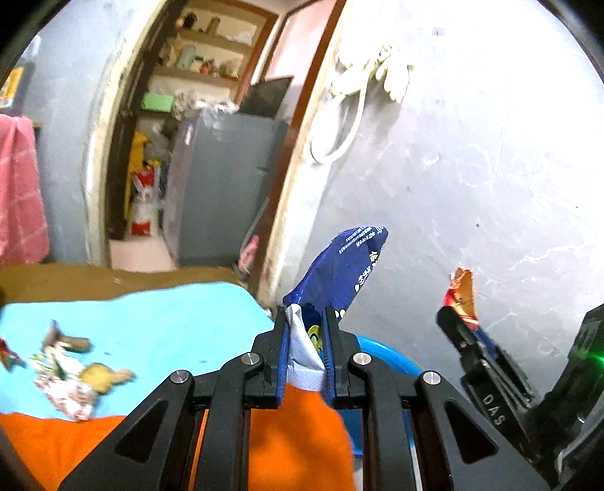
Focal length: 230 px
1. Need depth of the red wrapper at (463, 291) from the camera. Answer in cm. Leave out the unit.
15.3
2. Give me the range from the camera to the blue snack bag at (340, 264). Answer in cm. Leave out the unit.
13.9
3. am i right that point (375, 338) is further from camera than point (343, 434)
Yes.
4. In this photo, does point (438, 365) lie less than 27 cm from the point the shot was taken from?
No.
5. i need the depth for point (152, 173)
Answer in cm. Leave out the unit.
122.9
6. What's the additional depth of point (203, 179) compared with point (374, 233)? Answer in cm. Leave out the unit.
80.1
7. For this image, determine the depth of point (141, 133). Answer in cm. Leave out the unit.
111.3
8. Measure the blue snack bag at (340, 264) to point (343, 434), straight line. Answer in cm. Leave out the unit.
14.9
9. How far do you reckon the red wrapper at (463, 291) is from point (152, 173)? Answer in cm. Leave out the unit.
165.8
